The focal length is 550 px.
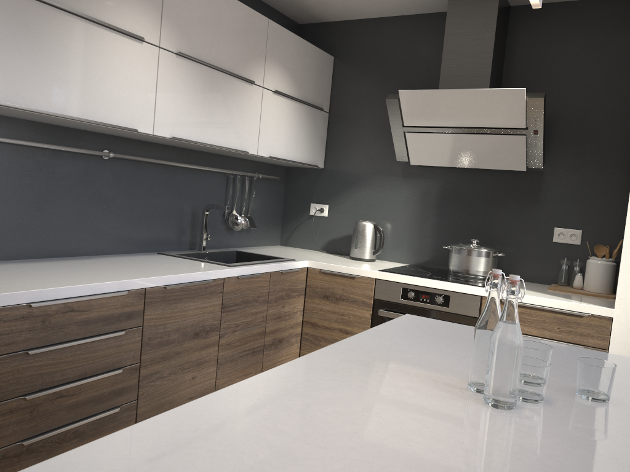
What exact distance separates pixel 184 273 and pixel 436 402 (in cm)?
156

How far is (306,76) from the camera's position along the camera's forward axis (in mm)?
3595

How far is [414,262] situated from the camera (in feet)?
11.9

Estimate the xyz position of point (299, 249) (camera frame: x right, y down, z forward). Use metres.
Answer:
(-0.11, 0.10, 3.95)

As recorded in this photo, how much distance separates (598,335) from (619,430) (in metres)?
1.71

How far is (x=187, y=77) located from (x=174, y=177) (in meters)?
0.65

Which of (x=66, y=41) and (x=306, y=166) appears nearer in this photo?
(x=66, y=41)

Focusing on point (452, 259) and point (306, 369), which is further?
point (452, 259)

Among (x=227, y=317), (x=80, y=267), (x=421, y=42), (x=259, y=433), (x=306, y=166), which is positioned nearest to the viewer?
(x=259, y=433)

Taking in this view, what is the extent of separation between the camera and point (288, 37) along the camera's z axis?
132 inches

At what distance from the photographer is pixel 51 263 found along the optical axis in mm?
2324

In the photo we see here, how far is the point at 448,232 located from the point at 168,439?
2.91 meters

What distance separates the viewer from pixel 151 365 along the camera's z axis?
89.7 inches

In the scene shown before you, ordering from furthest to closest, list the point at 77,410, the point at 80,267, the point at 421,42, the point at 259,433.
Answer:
the point at 421,42 → the point at 80,267 → the point at 77,410 → the point at 259,433

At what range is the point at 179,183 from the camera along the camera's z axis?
3145 mm

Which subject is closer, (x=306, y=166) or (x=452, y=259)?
(x=452, y=259)

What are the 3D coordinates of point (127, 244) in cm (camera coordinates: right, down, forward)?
(-98, 4, 286)

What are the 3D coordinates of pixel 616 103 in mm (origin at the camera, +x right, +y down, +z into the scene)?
(1678, -739, 3039)

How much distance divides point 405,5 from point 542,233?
1659 mm

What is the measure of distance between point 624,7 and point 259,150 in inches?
86.0

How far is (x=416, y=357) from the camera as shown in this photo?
1404 mm

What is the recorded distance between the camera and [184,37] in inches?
103

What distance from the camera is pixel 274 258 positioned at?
3.31 metres
